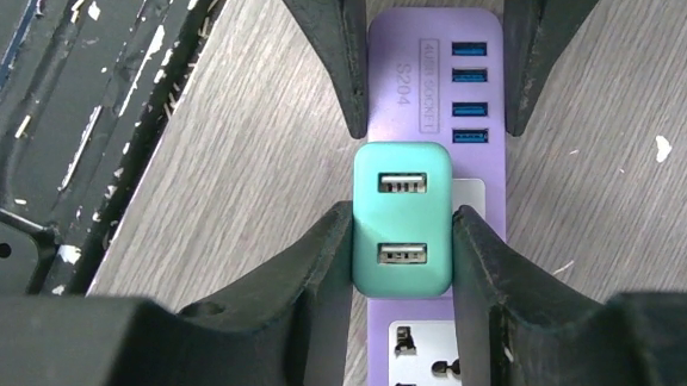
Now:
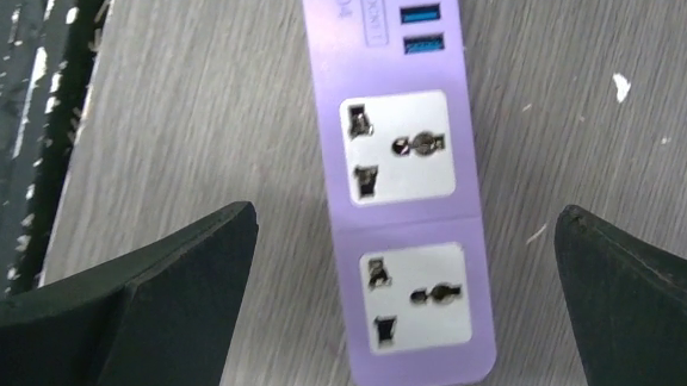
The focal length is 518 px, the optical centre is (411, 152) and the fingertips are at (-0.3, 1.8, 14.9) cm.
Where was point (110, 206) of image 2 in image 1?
[190, 174]
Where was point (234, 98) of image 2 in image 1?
[317, 98]
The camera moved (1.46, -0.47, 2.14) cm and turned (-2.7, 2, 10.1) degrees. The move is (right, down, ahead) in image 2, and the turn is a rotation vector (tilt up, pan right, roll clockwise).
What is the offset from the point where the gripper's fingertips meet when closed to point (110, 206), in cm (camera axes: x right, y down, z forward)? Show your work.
Same point in image 1: (190, 174)
Lens distortion: small
Corrected for the turn = (190, 174) rotated by (2.7, -2, -10.1) degrees = (174, 190)
Shift in x = 174 - 110 = 64 px
Pixels from centre = 174 - 411 = -237 px
Depth = (focal length · move right - pixels from centre · move ahead) / shift = (518 · 1.46 - (-237) · 2.14) / 64 = (756.28 - (-507.18)) / 64 = 1263.46 / 64 = 19.7 cm
Right of the camera ≈ -11.6 cm
Down from the camera ≈ 2.1 cm
Offset = (right, down, depth) - fingertips = (-11.6, 2.1, 19.7) - (-0.3, 1.8, 14.9) = (-11.3, 0.3, 4.8) cm
Between the fingers? no
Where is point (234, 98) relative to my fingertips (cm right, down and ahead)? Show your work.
Same point in image 1: (317, 98)
Lens distortion: small
Corrected for the turn = (317, 98) rotated by (2.7, -2, -10.1) degrees = (287, 92)
Shift in x = 287 - 234 = 53 px
Pixels from centre = 287 - 411 = -124 px
Depth = (focal length · move right - pixels from centre · move ahead) / shift = (518 · 1.46 - (-124) · 2.14) / 53 = (756.28 - (-265.36)) / 53 = 1021.64 / 53 = 19.3 cm
Right of the camera = (x - centre x) · depth / focal length = (234 - 411) · 19.3 / 518 = -6.6 cm
Down from the camera = (y - centre y) · depth / focal length = (98 - 152) · 19.3 / 518 = -2.0 cm
Offset = (right, down, depth) - fingertips = (-6.6, -2.0, 19.3) - (-0.3, 1.8, 14.9) = (-6.3, -3.8, 4.4) cm
Between the fingers? no
